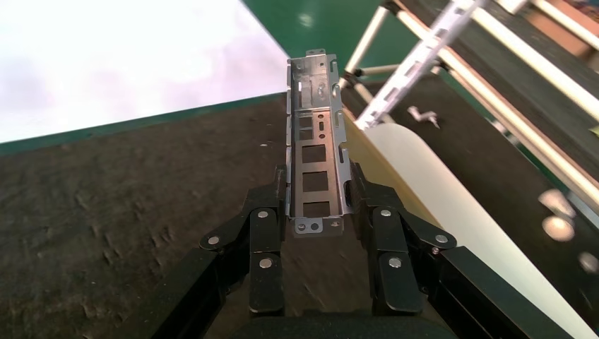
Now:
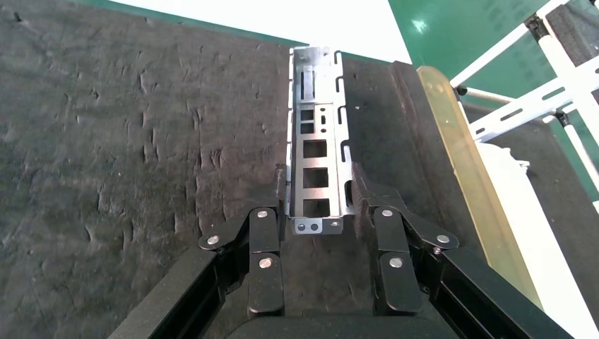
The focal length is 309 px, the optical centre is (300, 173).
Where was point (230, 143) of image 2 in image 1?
[173, 218]
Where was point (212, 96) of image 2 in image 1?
[143, 187]
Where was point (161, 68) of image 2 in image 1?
[91, 182]
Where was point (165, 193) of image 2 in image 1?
[137, 280]
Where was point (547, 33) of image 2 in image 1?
[400, 9]
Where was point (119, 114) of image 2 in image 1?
[72, 236]
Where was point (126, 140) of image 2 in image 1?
[87, 254]
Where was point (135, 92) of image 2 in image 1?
[78, 212]
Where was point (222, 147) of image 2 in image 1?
[167, 225]
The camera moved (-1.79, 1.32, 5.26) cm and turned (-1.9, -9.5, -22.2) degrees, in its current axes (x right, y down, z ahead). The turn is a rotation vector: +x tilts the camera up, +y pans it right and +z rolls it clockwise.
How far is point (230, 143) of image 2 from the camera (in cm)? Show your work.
Match in image 1: (173, 218)
Lens distortion: small
With the camera's turn undone = (173, 218) rotated by (1.9, 9.5, 22.2) degrees = (223, 167)
Parallax in y = 167 − 143 = 24 px
Pixels from centre = 167 − 173 = -6 px
Depth = (focal length × move down − pixels from centre × move ahead) ÷ parallax = (309 × 1.32 − (-6) × 5.26) ÷ 24 = (407.88 − (-31.56)) ÷ 24 = 439.44 ÷ 24 = 18.3 cm
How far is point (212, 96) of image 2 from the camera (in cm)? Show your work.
Match in image 1: (143, 187)
Lens distortion: small
With the camera's turn undone = (143, 187) rotated by (1.9, 9.5, 22.2) degrees = (209, 129)
Parallax in y = 129 − 96 = 33 px
Pixels from centre = 129 − 173 = -44 px
Depth = (focal length × move down − pixels from centre × move ahead) ÷ parallax = (309 × 1.32 − (-44) × 5.26) ÷ 33 = (407.88 − (-231.44)) ÷ 33 = 639.32 ÷ 33 = 19.4 cm
